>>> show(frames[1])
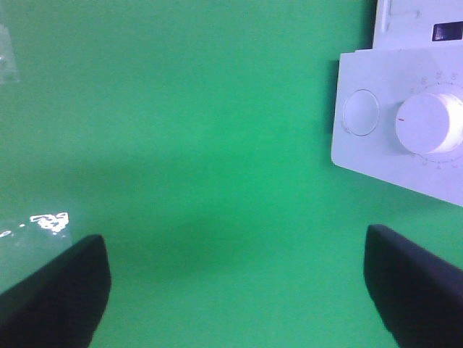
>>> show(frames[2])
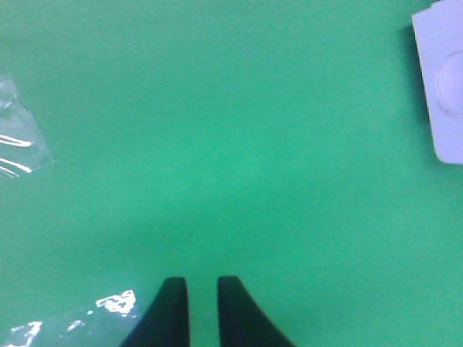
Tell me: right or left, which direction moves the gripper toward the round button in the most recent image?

Right

